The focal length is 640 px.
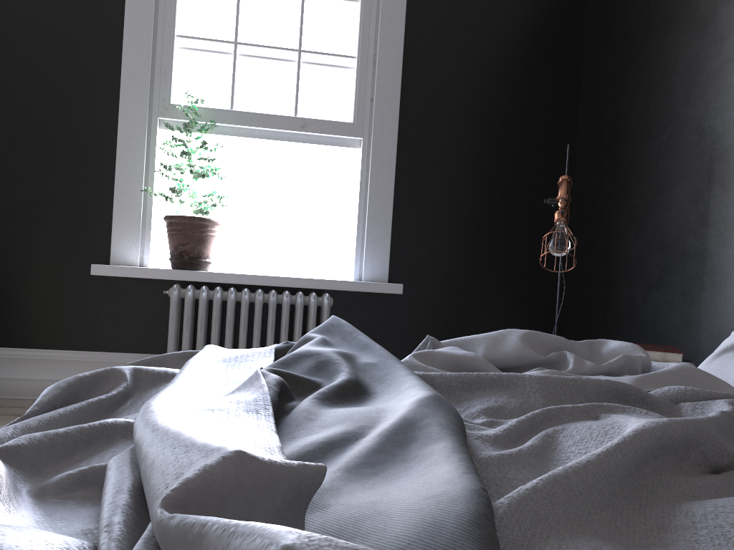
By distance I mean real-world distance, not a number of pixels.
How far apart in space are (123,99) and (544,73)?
2.97 meters

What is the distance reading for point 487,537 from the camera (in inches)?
21.8

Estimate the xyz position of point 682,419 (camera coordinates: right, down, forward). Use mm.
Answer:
(514, 215, 1038)

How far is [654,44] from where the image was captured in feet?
12.7

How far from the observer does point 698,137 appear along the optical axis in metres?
3.40

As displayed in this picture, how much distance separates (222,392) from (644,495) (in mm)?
799

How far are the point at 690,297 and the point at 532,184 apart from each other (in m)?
1.64

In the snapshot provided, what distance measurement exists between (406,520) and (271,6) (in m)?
4.32

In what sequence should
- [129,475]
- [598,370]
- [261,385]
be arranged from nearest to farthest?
1. [129,475]
2. [261,385]
3. [598,370]

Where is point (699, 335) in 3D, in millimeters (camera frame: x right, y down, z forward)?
(1726, 248, 3294)

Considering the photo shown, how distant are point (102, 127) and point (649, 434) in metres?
4.13

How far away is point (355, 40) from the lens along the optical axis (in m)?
4.39

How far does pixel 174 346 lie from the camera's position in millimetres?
3977

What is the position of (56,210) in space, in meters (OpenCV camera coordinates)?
(-2.04, -0.51, 4.19)

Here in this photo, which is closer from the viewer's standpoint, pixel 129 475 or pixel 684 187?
pixel 129 475

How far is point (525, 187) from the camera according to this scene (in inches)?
185

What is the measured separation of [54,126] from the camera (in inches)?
164

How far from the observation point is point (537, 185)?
472cm

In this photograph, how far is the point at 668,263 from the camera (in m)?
3.59

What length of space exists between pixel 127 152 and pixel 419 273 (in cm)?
214

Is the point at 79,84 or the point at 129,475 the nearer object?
the point at 129,475

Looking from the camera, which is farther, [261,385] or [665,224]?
[665,224]

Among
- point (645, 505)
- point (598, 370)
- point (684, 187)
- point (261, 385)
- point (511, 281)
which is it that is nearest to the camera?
point (645, 505)
